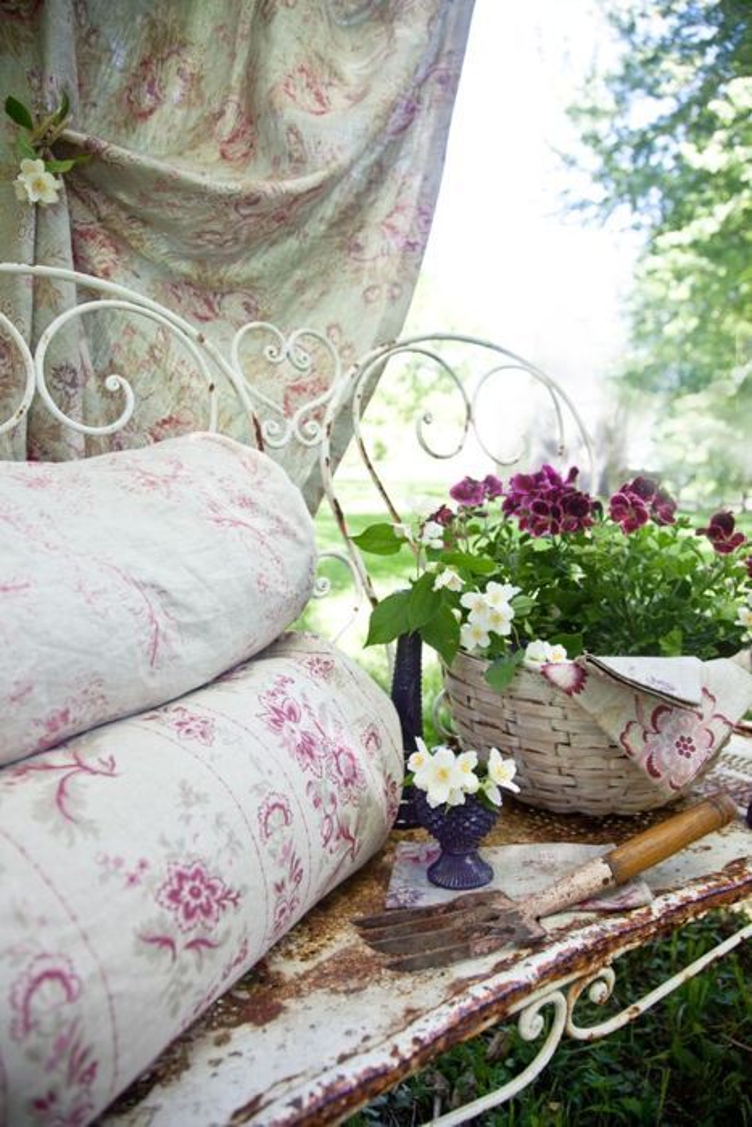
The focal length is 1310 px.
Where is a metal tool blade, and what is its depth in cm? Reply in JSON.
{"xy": [461, 950], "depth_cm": 87.2}
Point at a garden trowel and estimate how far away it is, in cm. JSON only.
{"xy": [524, 916], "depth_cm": 90.3}
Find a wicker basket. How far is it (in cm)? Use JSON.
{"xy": [548, 744], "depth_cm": 104.9}
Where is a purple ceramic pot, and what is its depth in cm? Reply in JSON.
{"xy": [458, 841], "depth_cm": 97.4}
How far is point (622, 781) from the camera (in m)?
1.05
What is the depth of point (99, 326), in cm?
129.8
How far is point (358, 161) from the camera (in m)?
1.41
